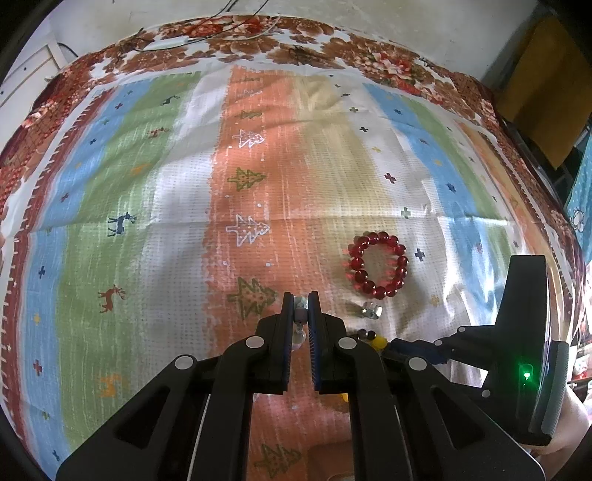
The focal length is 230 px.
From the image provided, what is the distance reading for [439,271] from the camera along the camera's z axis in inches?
9.42

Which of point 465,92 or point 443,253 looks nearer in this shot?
point 443,253

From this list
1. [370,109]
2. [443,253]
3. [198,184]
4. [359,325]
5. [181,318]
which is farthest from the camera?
[370,109]

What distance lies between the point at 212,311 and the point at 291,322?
0.358 ft

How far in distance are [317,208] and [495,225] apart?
1.224ft

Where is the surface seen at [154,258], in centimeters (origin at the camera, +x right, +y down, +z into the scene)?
(-13.7, 1.3, 18.3)

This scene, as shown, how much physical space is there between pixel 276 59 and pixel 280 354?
628mm

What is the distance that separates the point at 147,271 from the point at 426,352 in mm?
260

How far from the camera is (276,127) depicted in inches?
11.75

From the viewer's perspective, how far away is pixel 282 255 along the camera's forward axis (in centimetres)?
21.4

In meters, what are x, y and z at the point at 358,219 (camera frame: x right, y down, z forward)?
(0.066, -0.028, 0.249)

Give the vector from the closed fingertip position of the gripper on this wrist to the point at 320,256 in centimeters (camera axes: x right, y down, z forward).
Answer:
(2.0, -2.3, 9.1)

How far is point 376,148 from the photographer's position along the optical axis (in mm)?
317

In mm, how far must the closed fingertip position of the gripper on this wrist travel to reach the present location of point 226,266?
95

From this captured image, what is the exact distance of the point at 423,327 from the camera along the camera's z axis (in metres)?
0.206

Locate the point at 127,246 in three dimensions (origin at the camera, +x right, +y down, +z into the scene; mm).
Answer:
(-173, 2, 180)

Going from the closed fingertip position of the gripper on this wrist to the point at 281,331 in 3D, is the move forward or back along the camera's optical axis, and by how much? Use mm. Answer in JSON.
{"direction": "back", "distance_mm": 45}

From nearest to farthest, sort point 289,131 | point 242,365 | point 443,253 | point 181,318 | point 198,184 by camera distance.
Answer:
point 242,365, point 181,318, point 198,184, point 443,253, point 289,131

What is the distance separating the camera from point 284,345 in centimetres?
7.9

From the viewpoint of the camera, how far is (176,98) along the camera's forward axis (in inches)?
11.63

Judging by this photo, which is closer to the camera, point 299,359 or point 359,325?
point 299,359

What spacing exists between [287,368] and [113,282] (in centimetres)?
19.6

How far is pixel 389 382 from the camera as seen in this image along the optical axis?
0.205ft

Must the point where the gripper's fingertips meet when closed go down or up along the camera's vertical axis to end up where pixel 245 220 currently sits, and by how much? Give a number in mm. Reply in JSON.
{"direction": "up", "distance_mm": 59}

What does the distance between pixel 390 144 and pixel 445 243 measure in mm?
186

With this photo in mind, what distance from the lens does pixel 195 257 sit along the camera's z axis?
19.4cm
